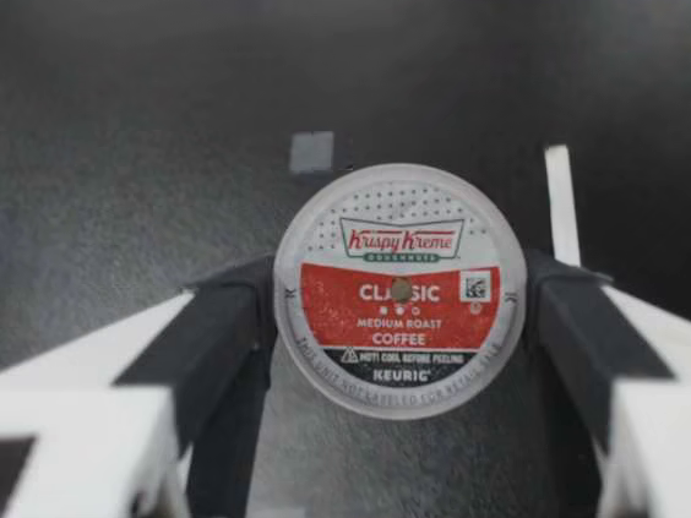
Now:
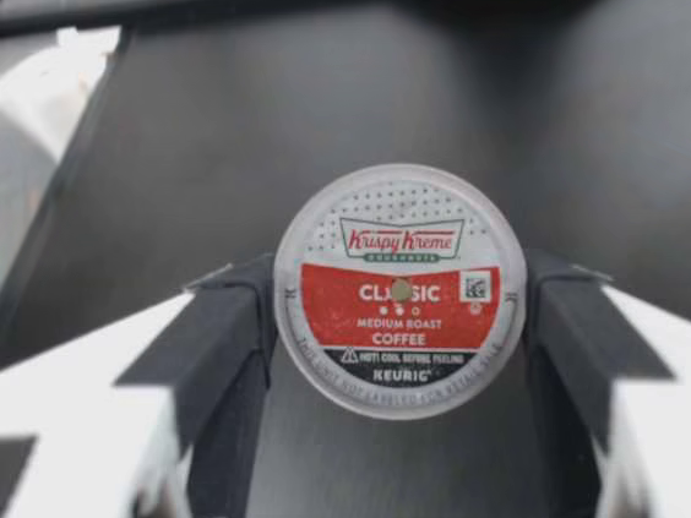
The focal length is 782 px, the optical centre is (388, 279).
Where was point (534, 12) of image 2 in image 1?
out of view
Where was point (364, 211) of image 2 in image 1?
moved
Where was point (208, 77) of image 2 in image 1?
out of view
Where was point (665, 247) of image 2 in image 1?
out of view
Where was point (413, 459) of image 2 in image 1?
hidden
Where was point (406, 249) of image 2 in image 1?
moved
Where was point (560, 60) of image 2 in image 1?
out of view
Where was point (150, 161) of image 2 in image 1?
out of view
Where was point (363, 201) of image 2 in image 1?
moved
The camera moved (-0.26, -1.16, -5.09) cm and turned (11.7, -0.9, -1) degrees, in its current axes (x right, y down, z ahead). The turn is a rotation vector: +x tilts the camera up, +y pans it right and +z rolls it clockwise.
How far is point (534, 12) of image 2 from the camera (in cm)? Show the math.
Match in image 1: out of view, so can't triangulate
Depth ≈ 55.9 cm
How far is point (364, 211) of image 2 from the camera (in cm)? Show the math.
Match in image 1: it moved, so can't triangulate
Depth ≈ 11.8 cm
